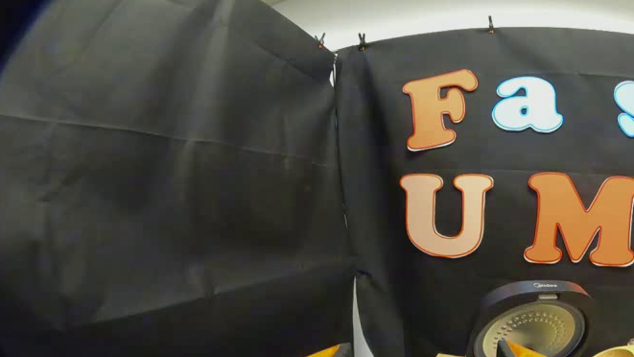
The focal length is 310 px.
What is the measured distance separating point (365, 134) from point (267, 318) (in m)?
0.80

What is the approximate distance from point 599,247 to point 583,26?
963mm

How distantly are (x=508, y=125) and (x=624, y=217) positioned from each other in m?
0.50

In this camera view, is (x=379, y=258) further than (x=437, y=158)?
Yes

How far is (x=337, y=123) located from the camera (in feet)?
4.05

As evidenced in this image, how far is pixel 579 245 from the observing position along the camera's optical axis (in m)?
0.62

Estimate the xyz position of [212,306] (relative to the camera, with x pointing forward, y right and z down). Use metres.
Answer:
(0.607, -0.254, 0.300)

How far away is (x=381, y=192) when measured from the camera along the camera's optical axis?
1107mm

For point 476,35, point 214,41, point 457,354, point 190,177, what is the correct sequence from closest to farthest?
point 190,177 < point 214,41 < point 457,354 < point 476,35

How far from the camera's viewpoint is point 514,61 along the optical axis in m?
0.84

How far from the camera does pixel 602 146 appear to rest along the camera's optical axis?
61.5 cm

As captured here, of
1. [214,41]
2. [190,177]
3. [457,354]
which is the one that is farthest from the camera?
[457,354]

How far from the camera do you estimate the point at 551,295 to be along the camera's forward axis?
309 mm

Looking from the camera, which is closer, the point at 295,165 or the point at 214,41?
the point at 214,41

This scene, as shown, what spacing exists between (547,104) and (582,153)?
220 mm

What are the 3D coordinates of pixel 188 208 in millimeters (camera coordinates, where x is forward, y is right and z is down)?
(634, -288, 62)

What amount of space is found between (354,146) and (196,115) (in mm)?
651

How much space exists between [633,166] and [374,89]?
0.99 metres

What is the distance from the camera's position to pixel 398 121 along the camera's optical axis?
107.2 centimetres

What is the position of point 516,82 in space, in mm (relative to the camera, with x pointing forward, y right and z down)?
(830, 629, -400)

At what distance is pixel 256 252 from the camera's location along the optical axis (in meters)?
0.77

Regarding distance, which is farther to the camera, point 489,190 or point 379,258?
point 379,258

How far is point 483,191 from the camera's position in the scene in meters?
0.84
